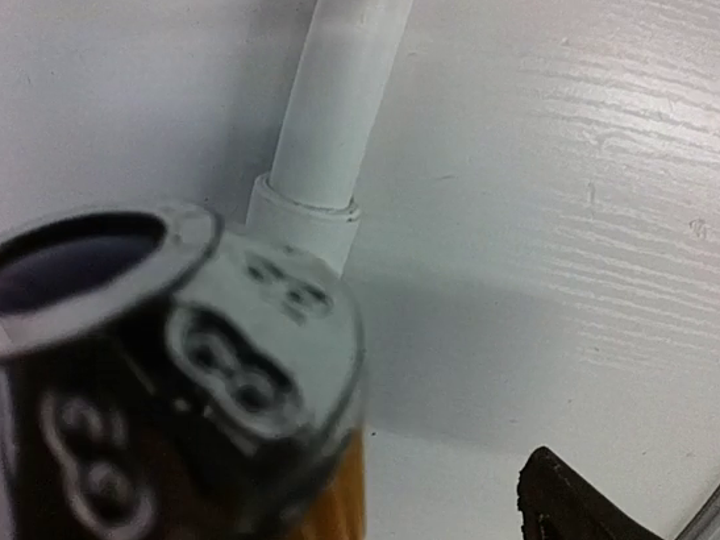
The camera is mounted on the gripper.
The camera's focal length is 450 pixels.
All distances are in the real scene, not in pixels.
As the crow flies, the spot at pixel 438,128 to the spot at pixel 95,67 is 151 millimeters.
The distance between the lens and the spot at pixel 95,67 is 160 millimeters.
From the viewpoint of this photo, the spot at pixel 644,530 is 58 millimeters away.
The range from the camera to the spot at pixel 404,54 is 124 millimeters.
